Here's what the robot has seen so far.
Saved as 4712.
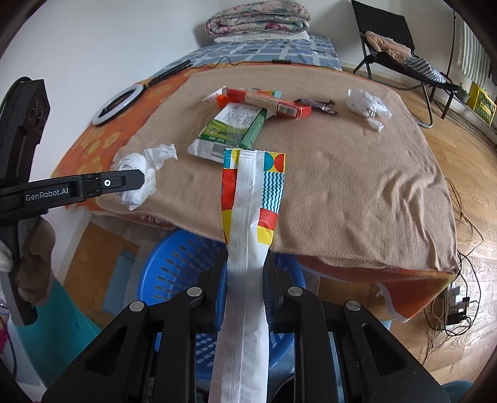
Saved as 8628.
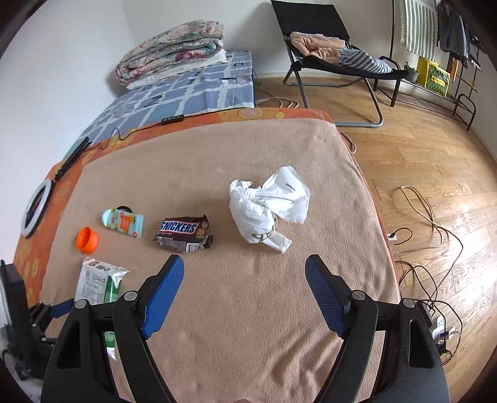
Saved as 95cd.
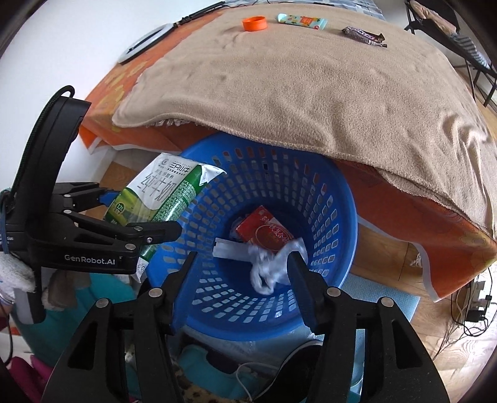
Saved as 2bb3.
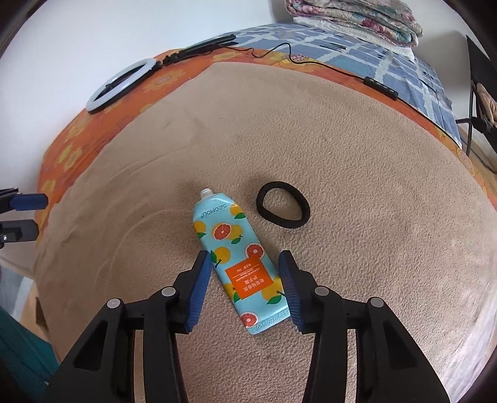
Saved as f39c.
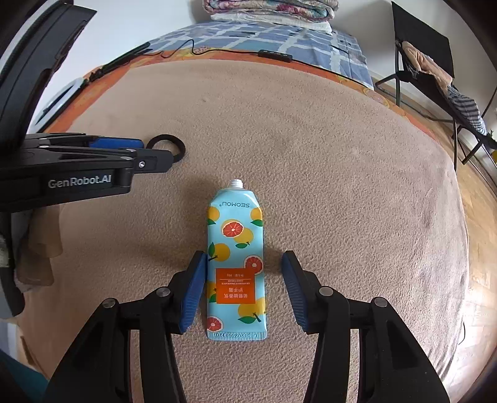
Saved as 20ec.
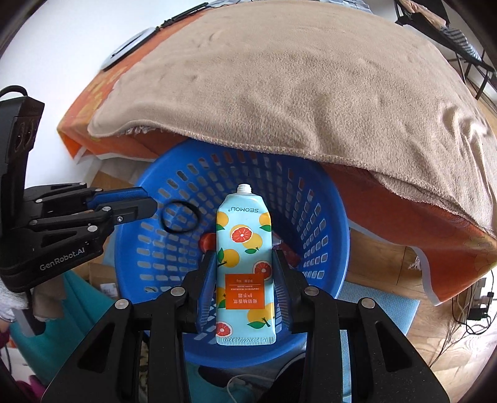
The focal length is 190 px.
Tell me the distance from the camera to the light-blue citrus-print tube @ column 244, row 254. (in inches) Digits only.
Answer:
4.6
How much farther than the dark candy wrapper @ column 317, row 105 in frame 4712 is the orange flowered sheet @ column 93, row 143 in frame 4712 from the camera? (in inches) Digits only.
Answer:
5.8
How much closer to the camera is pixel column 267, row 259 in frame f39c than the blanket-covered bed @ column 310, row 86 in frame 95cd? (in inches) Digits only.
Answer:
1.5
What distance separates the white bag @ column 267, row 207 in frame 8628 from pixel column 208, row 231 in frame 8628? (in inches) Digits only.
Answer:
3.5
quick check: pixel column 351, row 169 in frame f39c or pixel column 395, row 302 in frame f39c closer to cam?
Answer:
pixel column 395, row 302 in frame f39c
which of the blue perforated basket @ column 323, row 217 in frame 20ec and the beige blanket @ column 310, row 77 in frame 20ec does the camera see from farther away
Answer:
blue perforated basket
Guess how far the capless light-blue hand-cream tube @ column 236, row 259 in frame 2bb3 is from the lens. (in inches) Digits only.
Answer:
4.7
